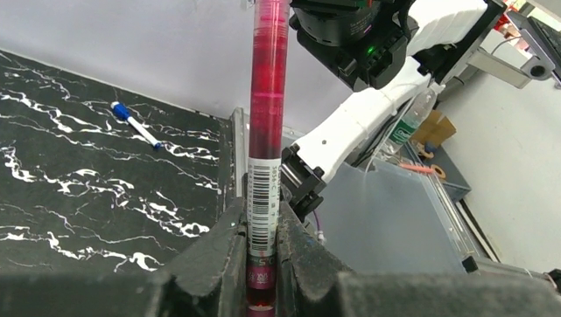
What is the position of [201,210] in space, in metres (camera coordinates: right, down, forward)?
(-0.119, 0.077, 0.564)

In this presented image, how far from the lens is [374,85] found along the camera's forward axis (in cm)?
29.0

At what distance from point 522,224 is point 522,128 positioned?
60.7cm

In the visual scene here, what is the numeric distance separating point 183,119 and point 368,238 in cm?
40.6

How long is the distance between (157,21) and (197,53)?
87 millimetres

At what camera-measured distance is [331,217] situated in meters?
0.694

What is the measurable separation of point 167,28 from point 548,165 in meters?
2.354

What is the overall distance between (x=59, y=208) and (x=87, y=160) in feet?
0.304

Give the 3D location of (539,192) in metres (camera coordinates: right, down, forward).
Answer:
(1.493, 0.197, 2.215)

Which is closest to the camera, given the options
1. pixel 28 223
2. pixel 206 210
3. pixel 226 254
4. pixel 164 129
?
pixel 226 254

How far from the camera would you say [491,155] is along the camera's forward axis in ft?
8.321

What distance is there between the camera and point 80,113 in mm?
582

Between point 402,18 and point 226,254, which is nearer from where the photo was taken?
point 226,254

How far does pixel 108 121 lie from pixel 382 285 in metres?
0.638

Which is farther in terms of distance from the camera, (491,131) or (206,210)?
(491,131)

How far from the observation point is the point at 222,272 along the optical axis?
0.074 m

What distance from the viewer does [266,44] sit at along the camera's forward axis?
102 mm

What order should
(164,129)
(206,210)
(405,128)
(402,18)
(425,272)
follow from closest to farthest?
(402,18) < (206,210) < (164,129) < (425,272) < (405,128)

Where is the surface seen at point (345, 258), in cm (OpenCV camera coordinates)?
(10.8, 16.8, 64.1)

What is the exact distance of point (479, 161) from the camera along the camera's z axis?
2.596m

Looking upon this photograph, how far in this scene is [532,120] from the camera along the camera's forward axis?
2372 millimetres

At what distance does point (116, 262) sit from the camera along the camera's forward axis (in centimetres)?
44.5
